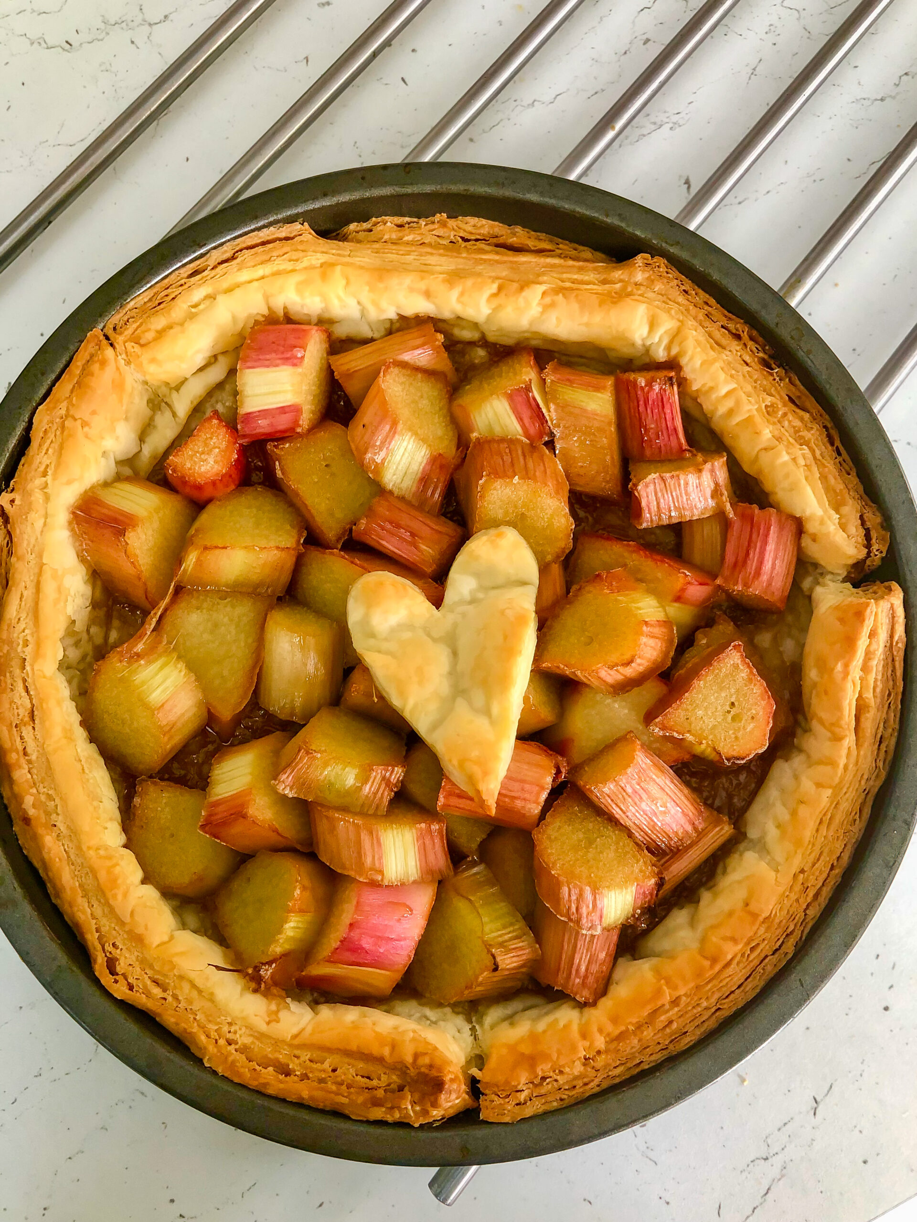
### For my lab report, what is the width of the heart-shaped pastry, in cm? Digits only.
4.1

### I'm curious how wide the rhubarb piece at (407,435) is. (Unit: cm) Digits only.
2.7

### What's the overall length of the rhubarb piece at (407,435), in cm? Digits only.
3.9

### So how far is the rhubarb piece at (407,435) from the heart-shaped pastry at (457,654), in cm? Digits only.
6.1

